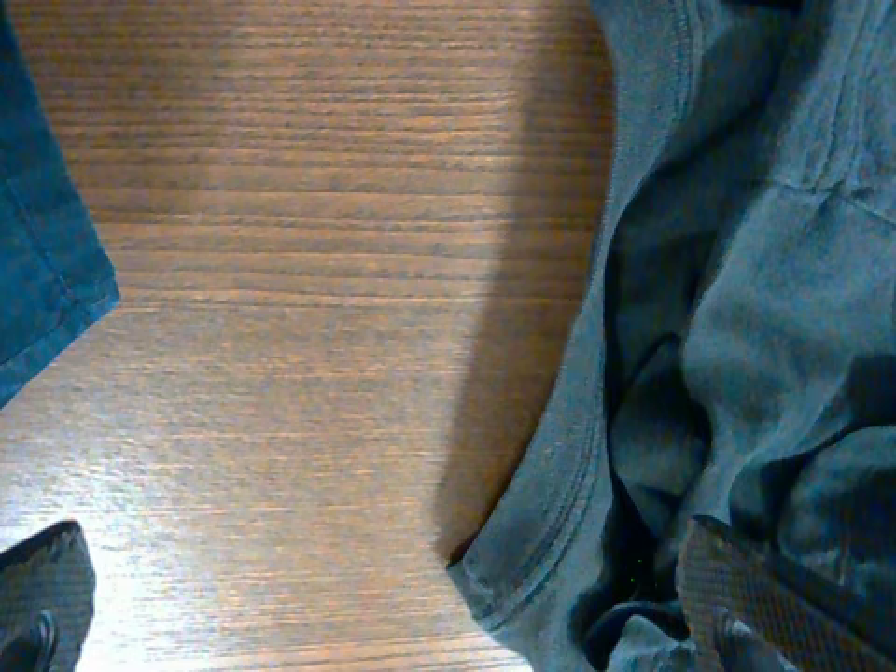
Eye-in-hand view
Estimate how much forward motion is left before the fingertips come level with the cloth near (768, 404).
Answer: roughly 9.1 centimetres
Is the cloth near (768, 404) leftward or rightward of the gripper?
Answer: right
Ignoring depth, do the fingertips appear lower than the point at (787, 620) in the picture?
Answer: no
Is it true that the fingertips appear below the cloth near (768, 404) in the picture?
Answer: yes
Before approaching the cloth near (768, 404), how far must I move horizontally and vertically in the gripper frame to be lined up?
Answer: right: 12.0 centimetres, down: 3.1 centimetres
